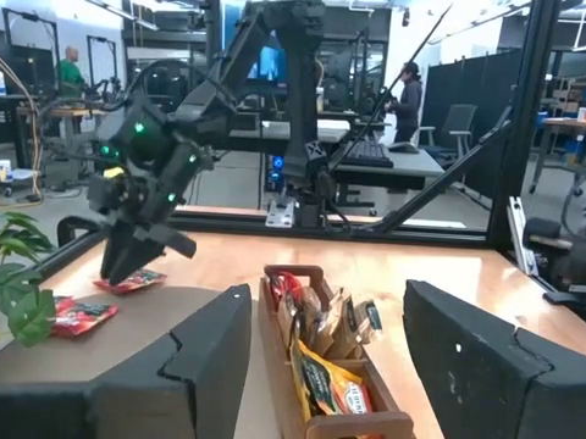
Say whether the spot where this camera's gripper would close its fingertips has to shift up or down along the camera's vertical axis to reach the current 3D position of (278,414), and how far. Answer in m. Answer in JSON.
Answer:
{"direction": "down", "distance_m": 0.144}

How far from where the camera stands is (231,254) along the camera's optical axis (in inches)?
26.11

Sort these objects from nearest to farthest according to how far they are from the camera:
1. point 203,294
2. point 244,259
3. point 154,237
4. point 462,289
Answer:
point 154,237 → point 203,294 → point 462,289 → point 244,259

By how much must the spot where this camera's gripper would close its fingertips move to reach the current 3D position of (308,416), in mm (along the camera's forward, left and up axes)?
(153, -2, -112)

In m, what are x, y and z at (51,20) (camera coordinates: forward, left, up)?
(3.918, 2.420, 2.002)

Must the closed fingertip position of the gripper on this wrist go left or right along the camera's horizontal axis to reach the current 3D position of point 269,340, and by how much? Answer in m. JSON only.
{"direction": "left", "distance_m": 0.033}

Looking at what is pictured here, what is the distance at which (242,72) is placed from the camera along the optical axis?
1.855 feet

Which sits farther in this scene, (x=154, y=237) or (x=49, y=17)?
(x=49, y=17)

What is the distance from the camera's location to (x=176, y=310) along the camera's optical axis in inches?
18.96

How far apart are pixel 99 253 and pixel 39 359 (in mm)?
274

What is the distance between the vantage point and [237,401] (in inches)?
3.43

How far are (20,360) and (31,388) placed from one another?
440 mm

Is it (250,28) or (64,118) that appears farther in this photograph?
(64,118)

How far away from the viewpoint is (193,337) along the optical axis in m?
0.072

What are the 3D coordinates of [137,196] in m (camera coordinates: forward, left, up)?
(0.477, 0.189, 0.027)

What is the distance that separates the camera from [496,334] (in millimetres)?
71

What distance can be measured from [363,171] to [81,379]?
945mm

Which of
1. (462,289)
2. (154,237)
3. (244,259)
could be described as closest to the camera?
(154,237)

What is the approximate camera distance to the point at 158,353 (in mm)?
66

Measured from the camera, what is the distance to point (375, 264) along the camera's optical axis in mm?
655

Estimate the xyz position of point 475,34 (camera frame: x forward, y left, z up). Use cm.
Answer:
(365.1, -167.8, 170.0)

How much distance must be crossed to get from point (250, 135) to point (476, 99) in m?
3.054

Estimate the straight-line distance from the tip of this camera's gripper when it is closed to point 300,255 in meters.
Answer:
0.566

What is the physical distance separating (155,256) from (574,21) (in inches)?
205.04

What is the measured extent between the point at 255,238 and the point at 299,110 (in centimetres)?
24.5

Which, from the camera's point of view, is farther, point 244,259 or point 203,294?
point 244,259

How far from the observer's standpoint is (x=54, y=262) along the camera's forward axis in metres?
0.565
